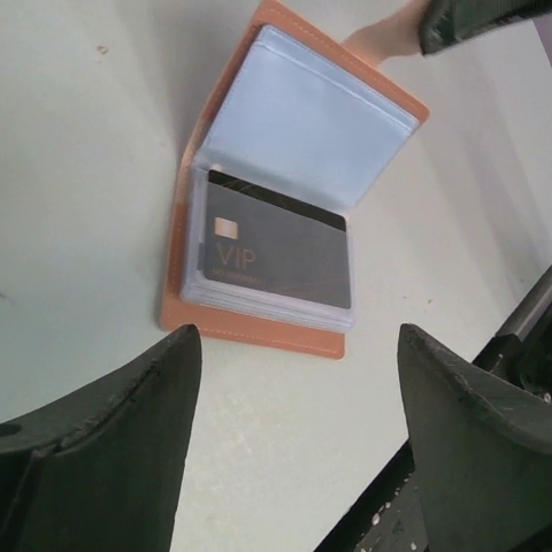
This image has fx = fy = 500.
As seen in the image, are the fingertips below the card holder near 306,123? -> Yes.
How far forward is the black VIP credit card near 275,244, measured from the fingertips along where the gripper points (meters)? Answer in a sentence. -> Projected onto the approach axis, the distance from the fingertips to the black VIP credit card near 275,244 comes to 0.084 meters.
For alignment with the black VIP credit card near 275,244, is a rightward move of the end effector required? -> no
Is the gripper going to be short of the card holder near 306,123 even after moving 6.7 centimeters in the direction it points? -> yes
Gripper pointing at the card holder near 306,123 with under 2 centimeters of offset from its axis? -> yes
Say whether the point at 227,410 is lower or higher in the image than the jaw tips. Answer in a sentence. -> The point at 227,410 is lower in the image.
